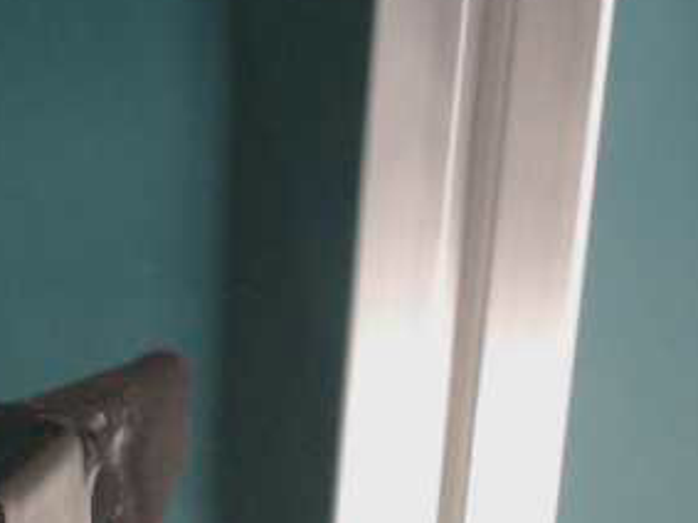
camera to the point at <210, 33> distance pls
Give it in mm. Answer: The point at <210, 33> sits about 265 millimetres away.
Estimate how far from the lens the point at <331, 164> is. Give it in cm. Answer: The camera is 26.6 centimetres from the point at <331, 164>.
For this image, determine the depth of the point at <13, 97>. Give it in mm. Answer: Close to 272 millimetres.
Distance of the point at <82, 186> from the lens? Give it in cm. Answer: That's 27.3 centimetres.
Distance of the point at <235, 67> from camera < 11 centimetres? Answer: No.
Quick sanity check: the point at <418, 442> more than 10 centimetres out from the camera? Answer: Yes.
